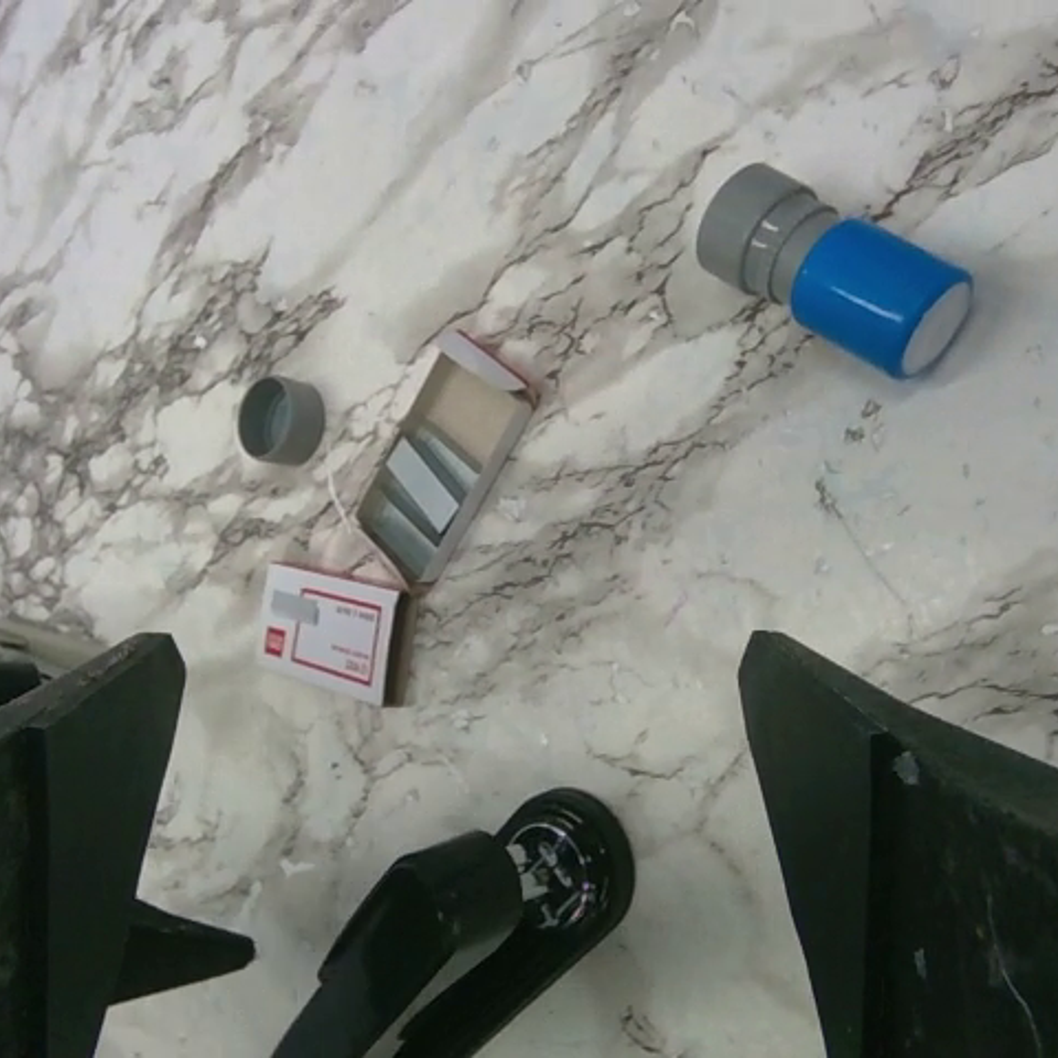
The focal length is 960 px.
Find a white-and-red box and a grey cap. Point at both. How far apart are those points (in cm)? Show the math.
White-and-red box: at (331, 616), depth ≈ 33.0 cm
Grey cap: at (768, 219), depth ≈ 22.5 cm
Gap in the image plane ≈ 15.8 cm
Depth gap = 33.0 − 22.5 = 10.5 cm
Straight-line distance = √(gap in the image plane² + depth gap²) = √(15.8² + 10.5²) = 19.0 cm
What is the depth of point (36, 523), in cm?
49.5
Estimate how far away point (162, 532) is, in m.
0.420
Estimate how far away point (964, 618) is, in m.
0.215
